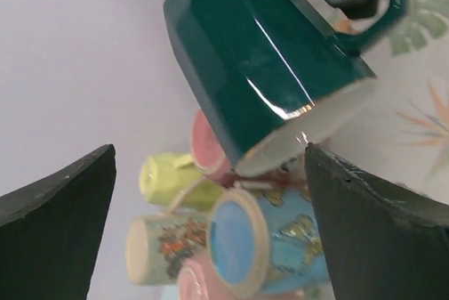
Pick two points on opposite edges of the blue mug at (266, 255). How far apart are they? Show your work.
Actual size ≈ 7.8 cm
Endpoints: (252, 189), (275, 293)
Size in the image = √((275 − 252)² + (293 − 189)²) = 107 px
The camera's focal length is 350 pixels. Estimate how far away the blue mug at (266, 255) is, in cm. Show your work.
Distance = focal length × actual size / size in the image = 350 × 7.8 / 107 = 25.5 cm
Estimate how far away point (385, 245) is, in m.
0.081
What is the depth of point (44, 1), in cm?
42.9
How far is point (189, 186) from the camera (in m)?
0.445
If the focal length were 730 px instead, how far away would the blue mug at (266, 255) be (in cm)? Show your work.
Distance = focal length × actual size / size in the image = 730 × 7.8 / 107 = 53.2 cm
